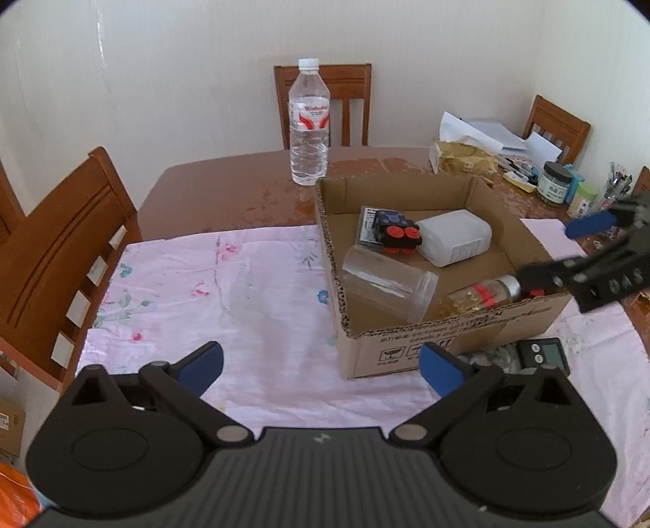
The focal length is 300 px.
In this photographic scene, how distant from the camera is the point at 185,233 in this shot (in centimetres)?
42.5

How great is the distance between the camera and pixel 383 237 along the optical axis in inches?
13.26

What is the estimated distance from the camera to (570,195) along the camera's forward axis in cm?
47.4

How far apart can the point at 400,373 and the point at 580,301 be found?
0.187 metres

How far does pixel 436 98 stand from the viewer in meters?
1.145

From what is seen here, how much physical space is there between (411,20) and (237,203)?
1129 millimetres

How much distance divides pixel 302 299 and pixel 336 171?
31.7 cm

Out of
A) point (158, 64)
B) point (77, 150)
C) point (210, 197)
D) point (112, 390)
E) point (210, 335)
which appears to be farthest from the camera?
point (77, 150)

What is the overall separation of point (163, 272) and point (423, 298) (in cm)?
31.6

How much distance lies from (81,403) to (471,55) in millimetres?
1577

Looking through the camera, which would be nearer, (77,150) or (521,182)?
(521,182)

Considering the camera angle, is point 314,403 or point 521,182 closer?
point 314,403

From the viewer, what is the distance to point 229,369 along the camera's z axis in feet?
0.878

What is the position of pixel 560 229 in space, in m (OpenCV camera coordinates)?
(0.448, -0.081, 0.433)

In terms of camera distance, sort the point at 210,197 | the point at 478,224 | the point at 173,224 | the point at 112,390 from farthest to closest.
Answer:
the point at 210,197 > the point at 173,224 > the point at 478,224 > the point at 112,390

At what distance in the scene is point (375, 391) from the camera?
25.7cm

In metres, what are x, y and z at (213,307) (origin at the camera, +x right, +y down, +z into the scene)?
(-0.121, 0.039, 0.321)

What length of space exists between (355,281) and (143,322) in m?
0.244

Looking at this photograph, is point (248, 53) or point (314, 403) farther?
point (248, 53)

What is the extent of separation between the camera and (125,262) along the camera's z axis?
1.240 feet

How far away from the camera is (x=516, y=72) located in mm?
1028

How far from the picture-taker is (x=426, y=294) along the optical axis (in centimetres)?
25.4

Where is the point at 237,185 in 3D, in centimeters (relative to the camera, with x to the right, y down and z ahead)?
(-15.3, -16.0, 52.4)
